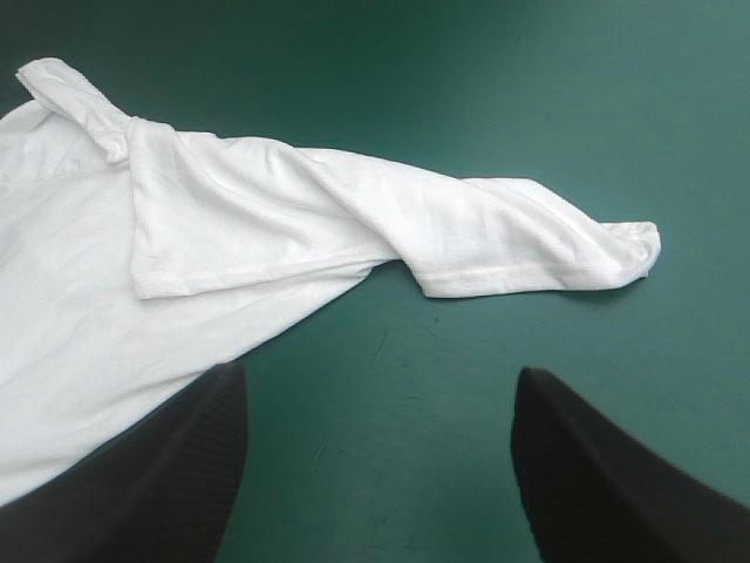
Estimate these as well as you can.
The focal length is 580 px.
With respect to the fingers, the whole T-shirt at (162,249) is located on the left.
The axial distance from the jaws to the whole T-shirt is 31.6 centimeters.
